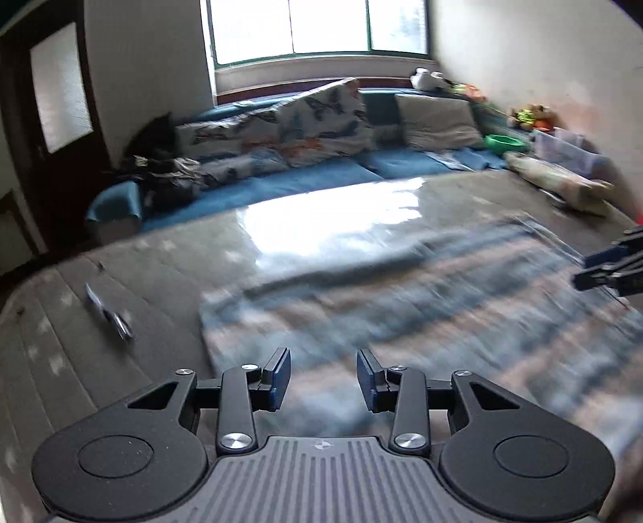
more distant: the glossy grey table at (x=161, y=262) or the green bowl at (x=504, y=142)	the green bowl
the blue sofa at (x=281, y=181) distance to camera	132 cm
dist the blue sofa at (x=281, y=181) to the glossy grey table at (x=161, y=262)	110 cm
